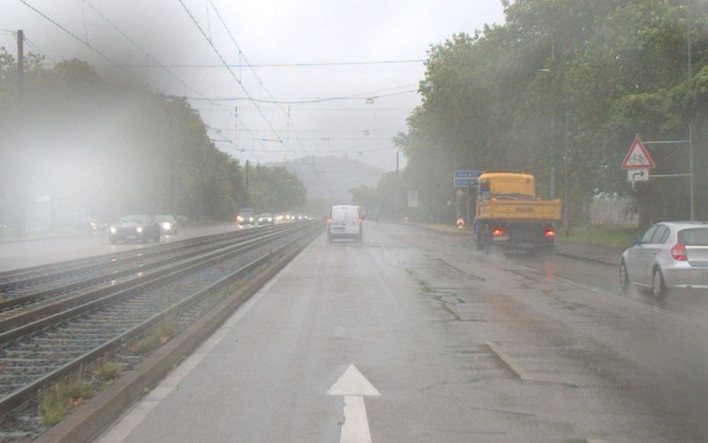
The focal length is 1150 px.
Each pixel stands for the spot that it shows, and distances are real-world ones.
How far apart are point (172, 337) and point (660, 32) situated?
43.4 meters

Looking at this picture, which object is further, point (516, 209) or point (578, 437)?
point (516, 209)

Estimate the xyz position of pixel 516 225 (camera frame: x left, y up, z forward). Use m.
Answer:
(-5.81, -0.13, 41.12)

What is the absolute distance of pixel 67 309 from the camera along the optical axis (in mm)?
19416

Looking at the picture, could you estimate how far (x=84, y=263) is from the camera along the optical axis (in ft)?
116

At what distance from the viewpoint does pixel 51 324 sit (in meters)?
16.3

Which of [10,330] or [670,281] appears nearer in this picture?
[10,330]

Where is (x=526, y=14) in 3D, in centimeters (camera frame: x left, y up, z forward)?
(-1120, 1279, 7455)

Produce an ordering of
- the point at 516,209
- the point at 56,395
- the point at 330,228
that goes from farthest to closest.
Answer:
the point at 330,228
the point at 516,209
the point at 56,395

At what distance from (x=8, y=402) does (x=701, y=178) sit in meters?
34.1

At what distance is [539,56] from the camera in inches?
3007

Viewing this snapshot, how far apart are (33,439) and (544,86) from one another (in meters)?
59.2

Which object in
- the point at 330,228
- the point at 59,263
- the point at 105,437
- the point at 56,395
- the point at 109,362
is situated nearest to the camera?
the point at 105,437

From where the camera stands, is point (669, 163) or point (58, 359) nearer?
point (58, 359)

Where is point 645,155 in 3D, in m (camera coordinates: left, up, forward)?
(-10.05, 2.17, 39.57)

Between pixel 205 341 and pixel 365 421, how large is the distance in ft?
17.3

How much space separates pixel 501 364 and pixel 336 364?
1.63m

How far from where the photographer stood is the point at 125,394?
29.6 ft

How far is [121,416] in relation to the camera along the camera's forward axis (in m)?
8.58

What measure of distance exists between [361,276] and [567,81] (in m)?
34.8

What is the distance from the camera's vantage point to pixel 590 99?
184 feet

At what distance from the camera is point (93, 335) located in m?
15.3

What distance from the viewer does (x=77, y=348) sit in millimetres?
14039
